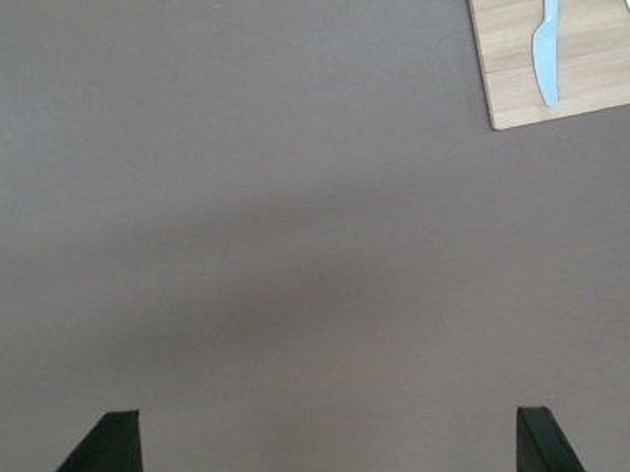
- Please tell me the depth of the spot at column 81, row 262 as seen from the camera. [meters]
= 0.675
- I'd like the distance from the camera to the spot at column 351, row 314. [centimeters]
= 66.2
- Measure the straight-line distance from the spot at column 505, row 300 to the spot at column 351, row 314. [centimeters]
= 15.9
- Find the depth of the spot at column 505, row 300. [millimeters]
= 644
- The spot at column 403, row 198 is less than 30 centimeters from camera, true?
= No.
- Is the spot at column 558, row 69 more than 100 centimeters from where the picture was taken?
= No.
